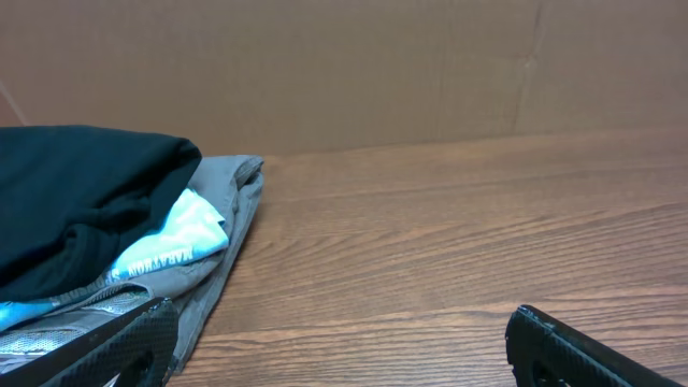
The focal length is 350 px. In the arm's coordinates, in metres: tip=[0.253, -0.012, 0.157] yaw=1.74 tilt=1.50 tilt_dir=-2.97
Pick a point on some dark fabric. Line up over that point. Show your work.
Dark fabric: pixel (94, 181)
Spot straight below the gripper: below the picture
Offset right in the picture ≈ -0.207 m
Offset up in the picture ≈ 0.183 m
Picture right, in the arm's axes = (cos(yaw), sin(yaw)) = (cos(1.74), sin(1.74)) = (-0.168, 0.986)
Picture up, in the arm's axes = (-sin(yaw), cos(yaw)) = (-0.986, -0.168)
Move = offset right × picture right + offset up × picture up = -0.207 × (-0.168, 0.986) + 0.183 × (-0.986, -0.168) = (-0.146, -0.235) m
Goal = tip + move = (0.253, -0.012) + (-0.146, -0.235) = (0.107, -0.247) m
Length of the move = √((-0.146)² + (-0.235)²) = 0.277 m
Already lined up (within 0.02 m)? 0.277 ≥ 0.02, so no
